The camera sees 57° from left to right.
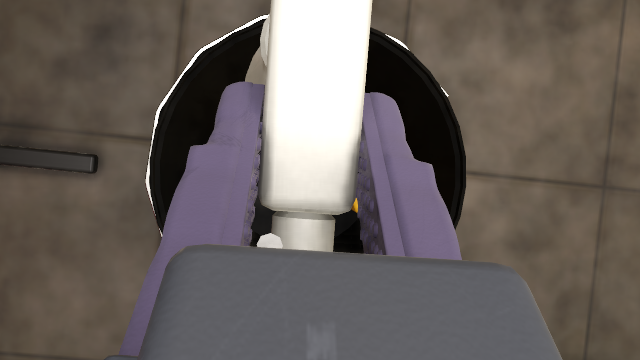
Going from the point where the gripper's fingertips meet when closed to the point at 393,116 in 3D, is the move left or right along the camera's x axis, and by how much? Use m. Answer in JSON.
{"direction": "right", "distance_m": 0.022}

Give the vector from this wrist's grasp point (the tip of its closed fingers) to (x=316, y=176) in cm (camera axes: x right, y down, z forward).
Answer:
(0.2, 1.8, -2.7)

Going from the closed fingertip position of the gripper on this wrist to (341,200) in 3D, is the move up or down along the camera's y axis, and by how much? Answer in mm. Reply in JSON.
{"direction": "down", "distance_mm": 23}

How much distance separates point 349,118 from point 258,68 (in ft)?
0.416

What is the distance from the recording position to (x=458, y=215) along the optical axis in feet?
1.847

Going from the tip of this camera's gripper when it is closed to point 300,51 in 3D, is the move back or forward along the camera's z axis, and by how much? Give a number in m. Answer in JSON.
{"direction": "back", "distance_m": 0.029}

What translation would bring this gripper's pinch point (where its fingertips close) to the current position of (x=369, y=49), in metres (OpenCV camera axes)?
(0.053, -0.112, 0.427)

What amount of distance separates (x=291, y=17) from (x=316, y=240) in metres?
0.053

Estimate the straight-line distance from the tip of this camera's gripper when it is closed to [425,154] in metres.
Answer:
0.503

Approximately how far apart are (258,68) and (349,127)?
0.127 meters

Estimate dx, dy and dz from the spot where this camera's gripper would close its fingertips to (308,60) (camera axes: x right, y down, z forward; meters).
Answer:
(0.000, -0.010, -0.029)

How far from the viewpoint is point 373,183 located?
0.407 feet

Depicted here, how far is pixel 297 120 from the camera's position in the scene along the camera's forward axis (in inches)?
5.50

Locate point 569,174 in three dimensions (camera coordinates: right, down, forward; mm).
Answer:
(382, -8, 909)

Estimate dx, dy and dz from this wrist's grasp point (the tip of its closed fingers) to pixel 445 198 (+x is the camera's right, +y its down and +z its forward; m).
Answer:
(0.128, 0.037, 0.426)

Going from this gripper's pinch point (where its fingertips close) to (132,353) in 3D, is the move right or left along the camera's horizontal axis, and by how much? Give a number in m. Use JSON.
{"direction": "left", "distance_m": 0.022}

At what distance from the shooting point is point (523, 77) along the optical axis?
0.901 m

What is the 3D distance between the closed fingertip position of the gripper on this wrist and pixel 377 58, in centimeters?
45.6

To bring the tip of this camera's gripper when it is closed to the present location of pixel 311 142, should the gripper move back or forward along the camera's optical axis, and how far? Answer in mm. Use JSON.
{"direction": "back", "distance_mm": 27}

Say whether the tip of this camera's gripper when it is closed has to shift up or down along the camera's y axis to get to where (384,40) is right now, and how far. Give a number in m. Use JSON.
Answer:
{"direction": "up", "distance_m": 0.114}
